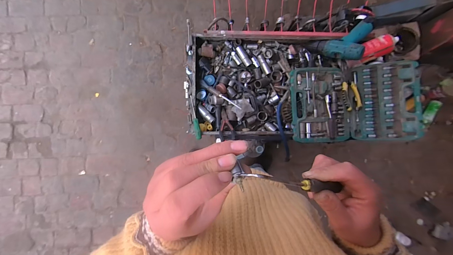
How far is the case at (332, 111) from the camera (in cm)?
68.3
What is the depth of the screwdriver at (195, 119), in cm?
70.4
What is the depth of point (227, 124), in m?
0.717
